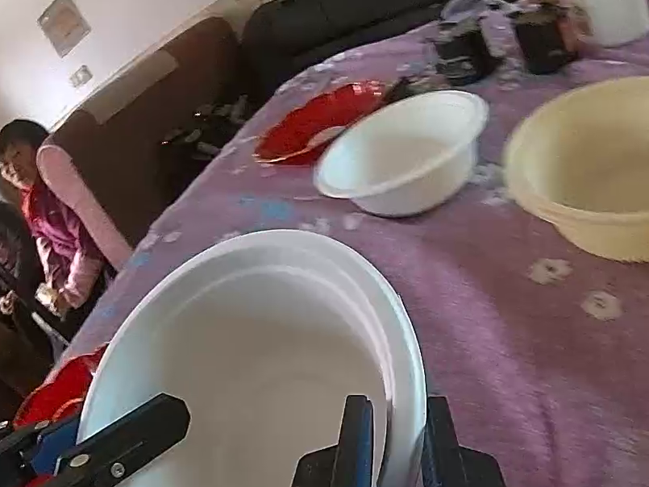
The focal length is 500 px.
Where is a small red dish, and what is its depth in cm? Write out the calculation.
Pixel: (313, 126)
Edge pixels: (270, 163), (370, 80)
Apparent size = √((370 - 270)² + (163 - 80)²) = 130 px
Physical size ≈ 14.8 cm
Depth = focal length · physical size / apparent size = 500 · 14.8 / 130 = 56.9 cm
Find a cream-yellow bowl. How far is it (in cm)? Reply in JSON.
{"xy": [639, 169], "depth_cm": 27.6}
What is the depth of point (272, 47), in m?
1.629
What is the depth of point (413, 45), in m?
0.668
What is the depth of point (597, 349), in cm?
20.9
